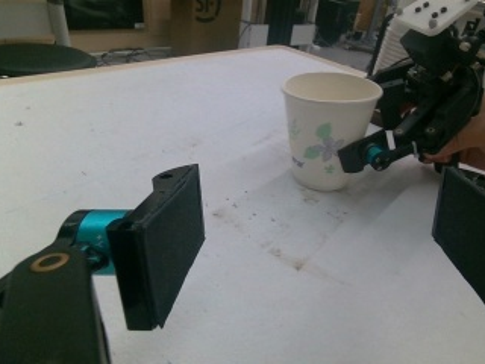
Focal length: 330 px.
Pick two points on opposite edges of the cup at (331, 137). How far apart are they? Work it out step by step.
Actual size ≈ 10.2 cm
Edges: (331, 73), (331, 190)
Apparent size = 190 - 73 = 117 px
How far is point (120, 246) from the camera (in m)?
0.068
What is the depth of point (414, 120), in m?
0.251
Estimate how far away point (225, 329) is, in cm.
16.5
